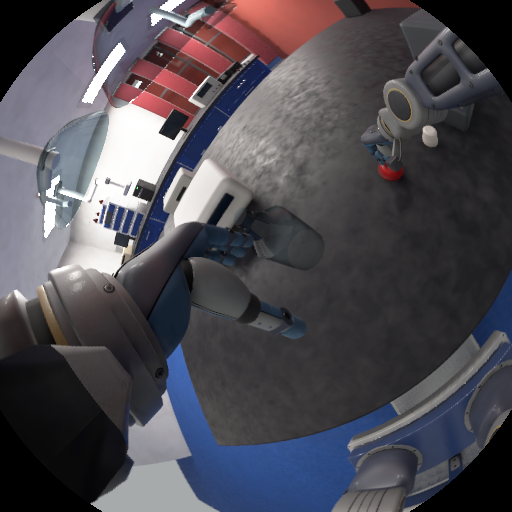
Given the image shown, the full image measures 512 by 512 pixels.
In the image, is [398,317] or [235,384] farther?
[235,384]

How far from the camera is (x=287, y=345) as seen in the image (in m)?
0.413

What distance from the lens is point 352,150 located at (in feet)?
1.286

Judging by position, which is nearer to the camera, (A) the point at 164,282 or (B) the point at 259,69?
(A) the point at 164,282

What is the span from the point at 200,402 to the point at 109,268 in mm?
5775

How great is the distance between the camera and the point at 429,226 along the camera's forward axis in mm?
236

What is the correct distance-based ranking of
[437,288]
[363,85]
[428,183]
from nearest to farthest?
[437,288], [428,183], [363,85]

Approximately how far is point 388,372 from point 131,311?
40.8 centimetres

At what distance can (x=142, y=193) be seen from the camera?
290.8 centimetres

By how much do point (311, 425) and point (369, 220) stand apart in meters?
0.514

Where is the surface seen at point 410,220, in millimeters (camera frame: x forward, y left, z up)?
(269, -318, 73)

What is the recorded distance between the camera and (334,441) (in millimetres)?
776

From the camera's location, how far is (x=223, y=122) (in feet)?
8.179

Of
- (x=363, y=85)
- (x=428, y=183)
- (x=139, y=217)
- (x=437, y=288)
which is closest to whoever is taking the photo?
(x=437, y=288)

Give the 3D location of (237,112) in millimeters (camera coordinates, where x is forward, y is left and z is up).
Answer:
(1094, 145, 1127)

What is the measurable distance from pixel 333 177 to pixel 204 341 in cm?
75.2

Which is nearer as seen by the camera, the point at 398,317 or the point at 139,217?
the point at 398,317

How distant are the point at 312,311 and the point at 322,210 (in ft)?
0.832

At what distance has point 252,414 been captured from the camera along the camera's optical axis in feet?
1.359

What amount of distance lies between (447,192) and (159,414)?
481.6 cm

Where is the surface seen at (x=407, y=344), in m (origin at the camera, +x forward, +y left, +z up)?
(0.223, -0.285, -0.166)

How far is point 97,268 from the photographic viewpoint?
13.133ft

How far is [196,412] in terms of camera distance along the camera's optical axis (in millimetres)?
2053
